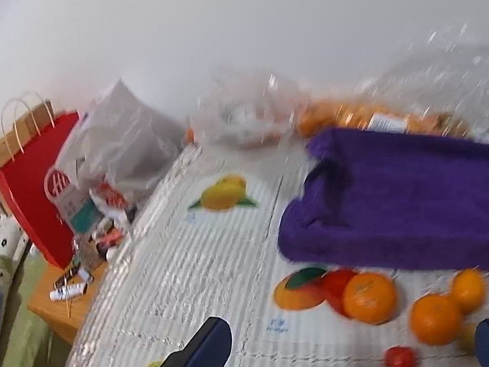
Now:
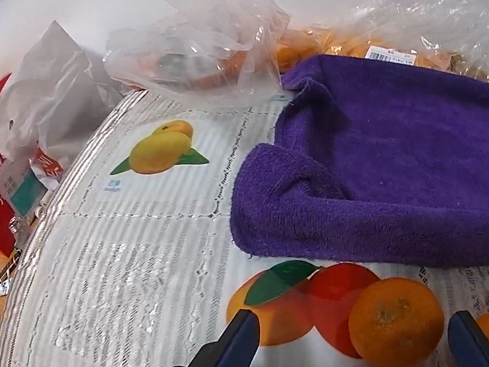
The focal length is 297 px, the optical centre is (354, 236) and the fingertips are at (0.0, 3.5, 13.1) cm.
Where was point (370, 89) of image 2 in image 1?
[370, 152]
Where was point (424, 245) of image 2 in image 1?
[399, 257]
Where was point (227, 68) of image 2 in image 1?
[266, 137]
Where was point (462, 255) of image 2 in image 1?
[426, 263]
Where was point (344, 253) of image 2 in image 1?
[346, 261]
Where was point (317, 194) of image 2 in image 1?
[329, 226]
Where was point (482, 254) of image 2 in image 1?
[441, 262]
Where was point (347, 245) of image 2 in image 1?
[348, 256]
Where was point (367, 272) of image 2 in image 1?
[359, 273]
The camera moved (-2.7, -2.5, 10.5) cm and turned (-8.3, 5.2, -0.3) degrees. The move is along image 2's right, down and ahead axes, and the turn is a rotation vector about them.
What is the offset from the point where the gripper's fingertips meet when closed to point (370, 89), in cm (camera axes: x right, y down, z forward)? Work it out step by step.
Same point in image 1: (370, 152)
Lens distortion: significant, but it mostly cancels in the depth
Without the rotation = (370, 152) rotated by (8.3, -5.2, 0.3) degrees = (344, 103)
Disparity in x = 344 - 370 = -26 px
Pixels from centre = 344 - 354 = -10 px
Depth = (focal length * move right - pixels from centre * move ahead) / disparity = (297 * (-2.7) - (-10) * 10.5) / (-26) = (-801.9 - (-105)) / (-26) = -696.9 / (-26) = 26.8 cm
Right of the camera ~ 1.6 cm
Down from the camera ~ -14.6 cm
Offset = (right, down, depth) - fingertips = (1.6, -14.6, 26.8) - (0.0, 3.5, 13.1) = (1.6, -18.1, 13.7) cm
Between the fingers? no
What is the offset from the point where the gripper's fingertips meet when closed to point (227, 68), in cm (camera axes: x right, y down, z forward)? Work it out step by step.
Same point in image 1: (266, 137)
Lens distortion: too large to triangulate
Depth by eye ~ 20.7 cm
Right of the camera ~ -10.8 cm
Down from the camera ~ -14.3 cm
Offset = (right, down, depth) - fingertips = (-10.8, -14.3, 20.7) - (0.0, 3.5, 13.1) = (-10.8, -17.8, 7.6) cm
Between the fingers? no
